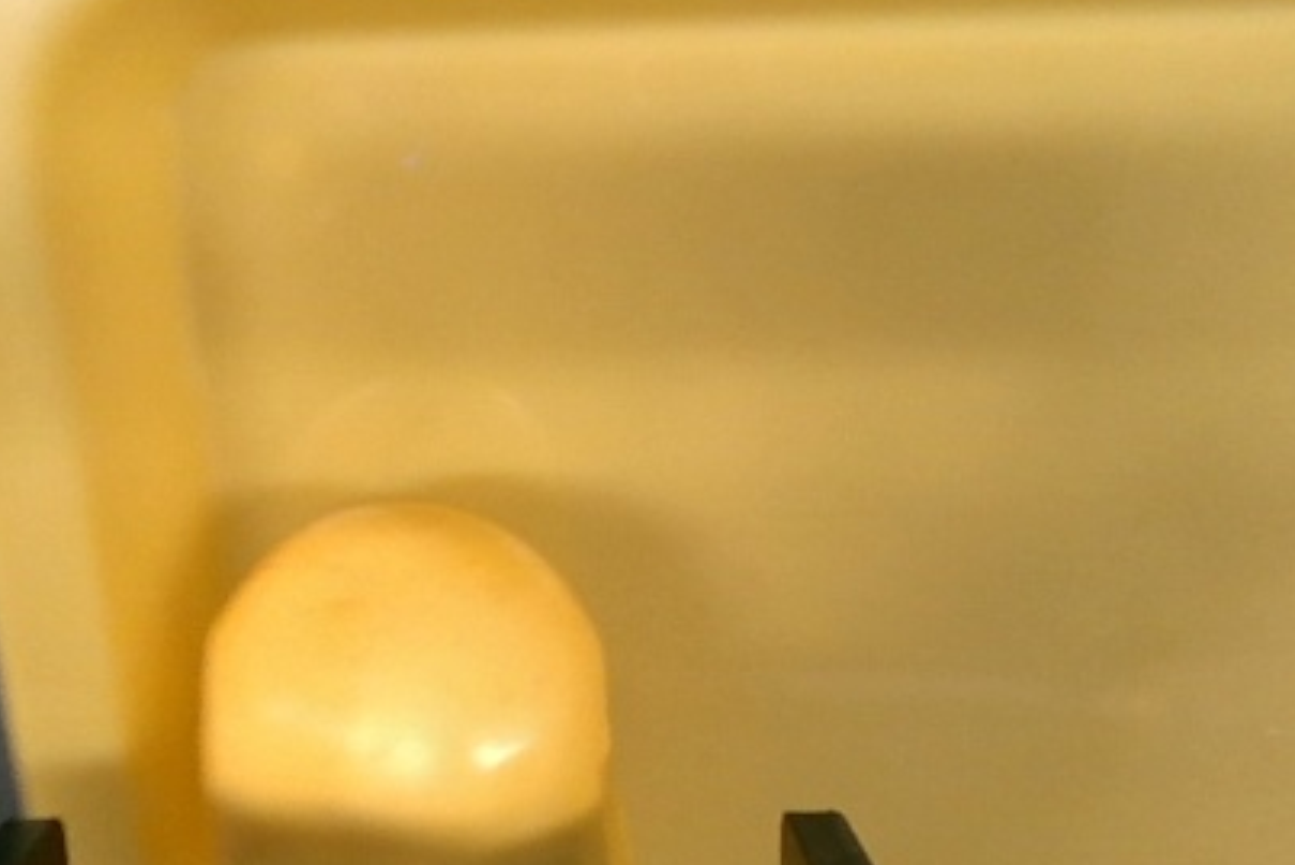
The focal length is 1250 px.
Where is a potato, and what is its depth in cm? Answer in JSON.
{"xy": [403, 770], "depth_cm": 15.4}
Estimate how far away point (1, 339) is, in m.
0.146
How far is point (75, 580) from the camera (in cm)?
15.7
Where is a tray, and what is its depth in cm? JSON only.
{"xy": [917, 287], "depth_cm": 17.6}
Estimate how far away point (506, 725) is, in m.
0.155
